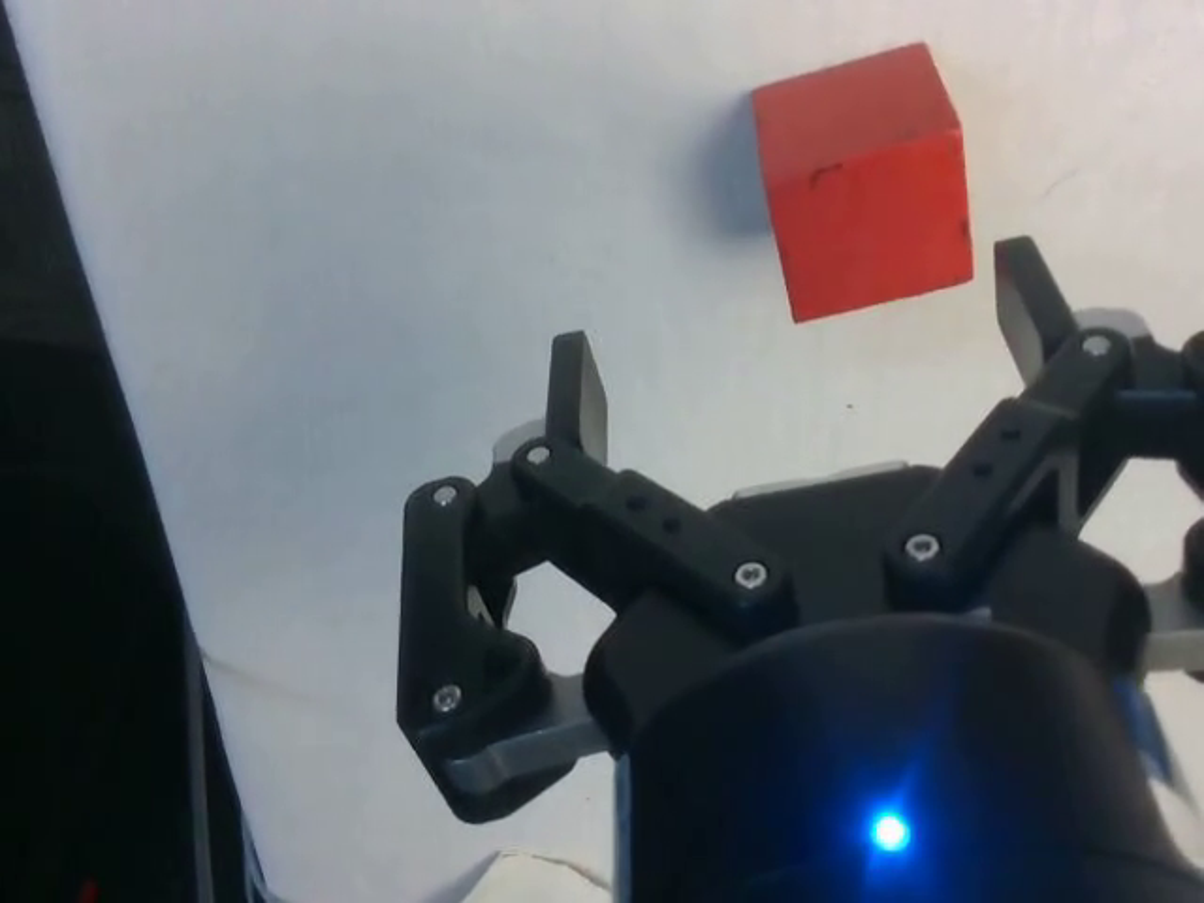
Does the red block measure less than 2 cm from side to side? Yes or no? no
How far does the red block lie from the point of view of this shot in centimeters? 29.0 cm
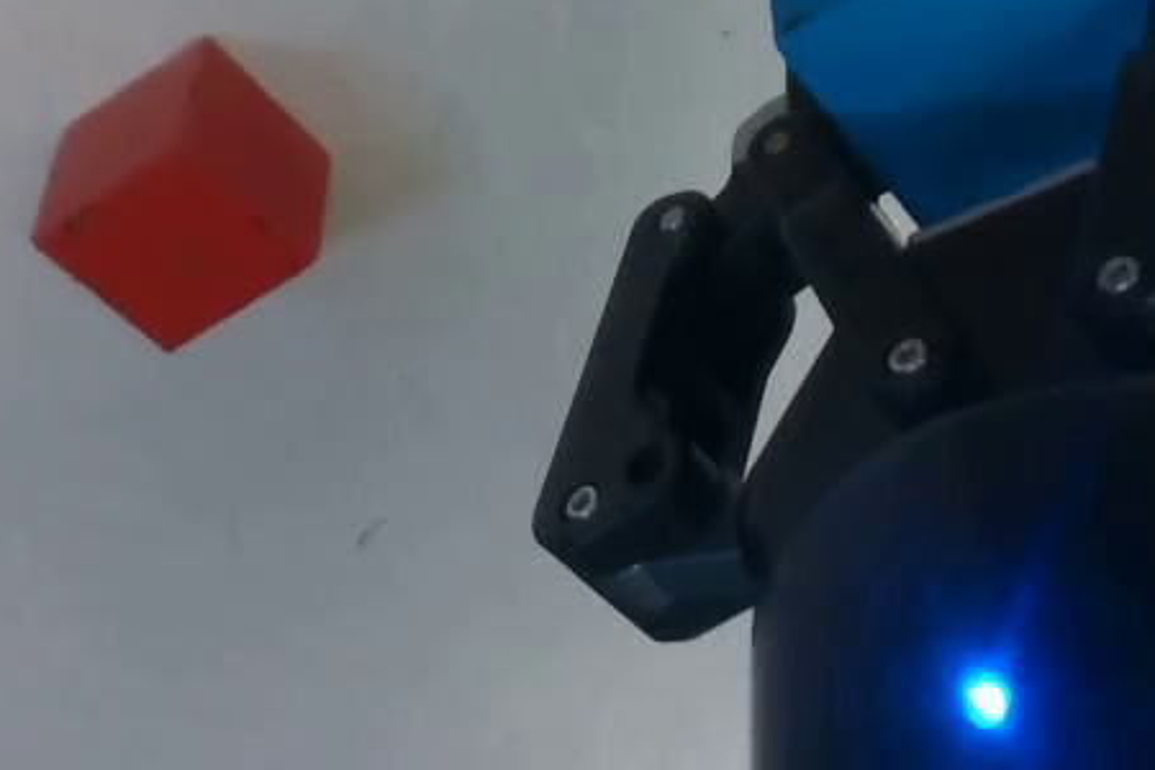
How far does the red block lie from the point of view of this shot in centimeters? 38.0 cm
